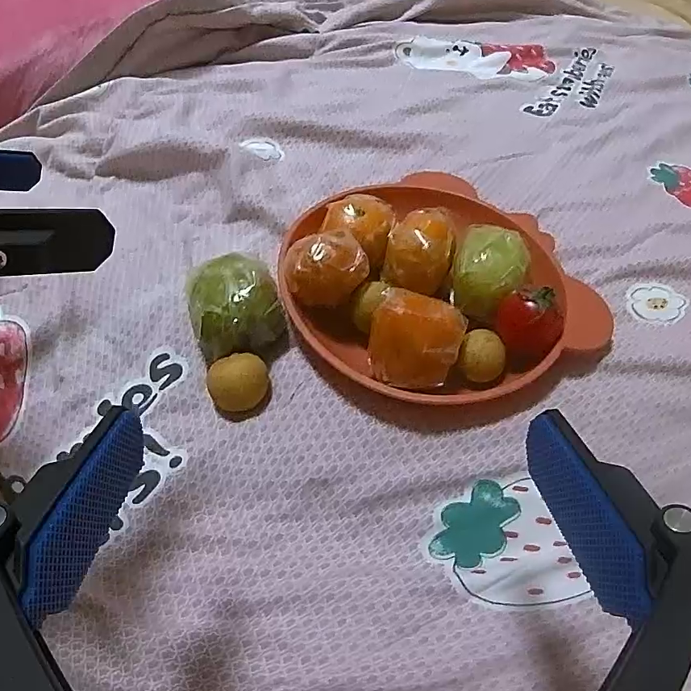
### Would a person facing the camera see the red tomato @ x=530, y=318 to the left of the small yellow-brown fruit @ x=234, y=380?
Yes

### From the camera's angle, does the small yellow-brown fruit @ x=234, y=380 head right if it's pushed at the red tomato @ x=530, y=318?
Yes

